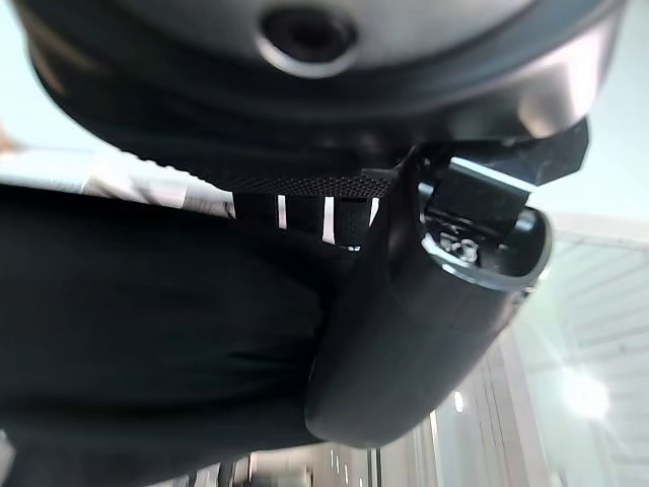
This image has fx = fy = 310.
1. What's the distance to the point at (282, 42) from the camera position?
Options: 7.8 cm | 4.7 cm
4.7 cm
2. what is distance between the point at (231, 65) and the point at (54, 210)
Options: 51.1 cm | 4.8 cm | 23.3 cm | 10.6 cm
10.6 cm
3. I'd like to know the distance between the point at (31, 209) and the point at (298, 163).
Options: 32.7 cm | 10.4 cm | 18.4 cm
10.4 cm
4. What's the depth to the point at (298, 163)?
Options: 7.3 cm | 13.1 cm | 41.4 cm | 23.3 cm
7.3 cm
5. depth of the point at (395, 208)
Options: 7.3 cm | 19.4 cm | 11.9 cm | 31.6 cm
7.3 cm
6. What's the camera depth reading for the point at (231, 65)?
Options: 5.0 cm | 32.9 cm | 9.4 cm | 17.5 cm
5.0 cm
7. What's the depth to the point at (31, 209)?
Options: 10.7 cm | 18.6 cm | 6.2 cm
10.7 cm
